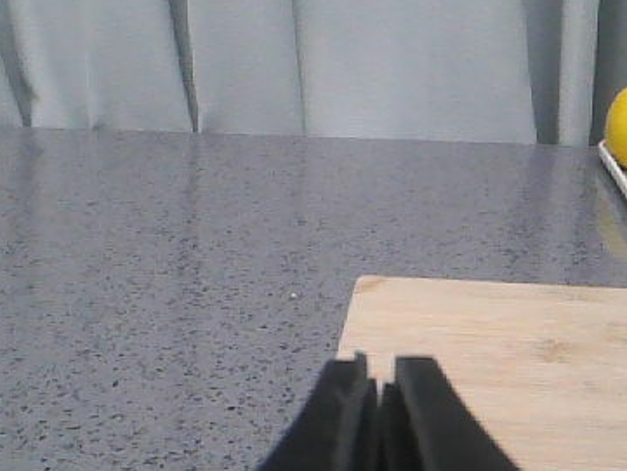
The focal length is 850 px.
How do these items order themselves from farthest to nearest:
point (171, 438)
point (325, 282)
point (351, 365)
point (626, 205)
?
point (626, 205), point (325, 282), point (171, 438), point (351, 365)

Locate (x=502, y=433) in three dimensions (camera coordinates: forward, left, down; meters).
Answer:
(0.268, -0.060, 0.063)

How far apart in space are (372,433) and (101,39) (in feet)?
2.04

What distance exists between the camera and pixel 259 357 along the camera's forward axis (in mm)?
346

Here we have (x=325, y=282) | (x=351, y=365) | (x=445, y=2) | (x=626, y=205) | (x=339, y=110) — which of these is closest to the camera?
(x=351, y=365)

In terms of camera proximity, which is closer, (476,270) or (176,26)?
(476,270)

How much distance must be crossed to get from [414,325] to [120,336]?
124 millimetres

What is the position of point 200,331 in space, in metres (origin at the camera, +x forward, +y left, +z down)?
(0.371, 0.048, 0.041)

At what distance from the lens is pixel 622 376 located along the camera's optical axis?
0.30 m

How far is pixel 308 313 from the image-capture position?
38.3 cm

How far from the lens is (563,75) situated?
0.67 metres

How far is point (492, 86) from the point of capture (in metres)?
0.67

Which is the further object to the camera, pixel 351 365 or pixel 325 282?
pixel 325 282

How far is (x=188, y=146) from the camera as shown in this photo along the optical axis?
667mm

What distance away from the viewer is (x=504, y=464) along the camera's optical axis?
0.286 feet

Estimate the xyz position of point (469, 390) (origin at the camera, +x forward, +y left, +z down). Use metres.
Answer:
(0.292, -0.054, 0.053)

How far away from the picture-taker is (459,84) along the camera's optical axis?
672mm

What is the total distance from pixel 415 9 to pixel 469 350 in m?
0.41

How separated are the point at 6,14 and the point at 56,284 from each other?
0.35 m

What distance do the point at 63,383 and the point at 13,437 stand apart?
0.04 m

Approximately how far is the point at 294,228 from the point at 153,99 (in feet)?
0.85

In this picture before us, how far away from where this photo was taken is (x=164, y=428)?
0.30 metres

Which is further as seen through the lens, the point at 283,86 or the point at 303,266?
the point at 283,86
